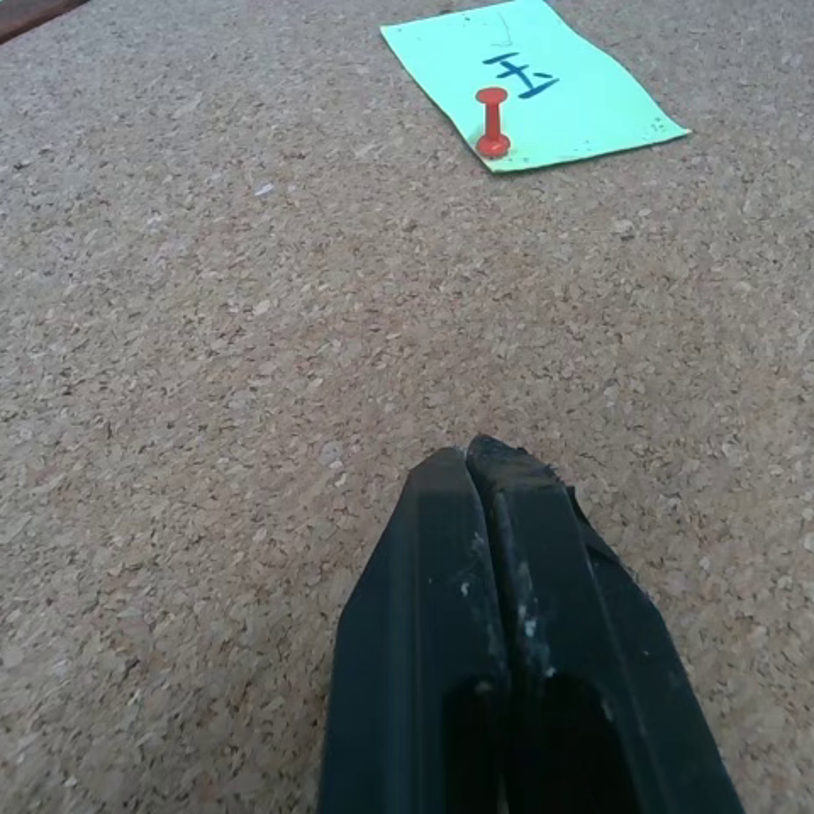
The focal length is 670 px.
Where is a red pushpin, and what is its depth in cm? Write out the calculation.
Position in the image: (492, 144)
Edge pixels: (492, 87), (492, 158)
Size in the image = 158 - 87 = 71 px
Physical size ≈ 1.5 cm
Depth = focal length × physical size / size in the image = 670 × 1.5 / 71 = 14.2 cm
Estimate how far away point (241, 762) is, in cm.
8.1
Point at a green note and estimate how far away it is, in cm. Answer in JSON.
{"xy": [575, 105], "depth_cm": 16.2}
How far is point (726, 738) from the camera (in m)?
0.082
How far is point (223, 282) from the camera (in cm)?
12.9
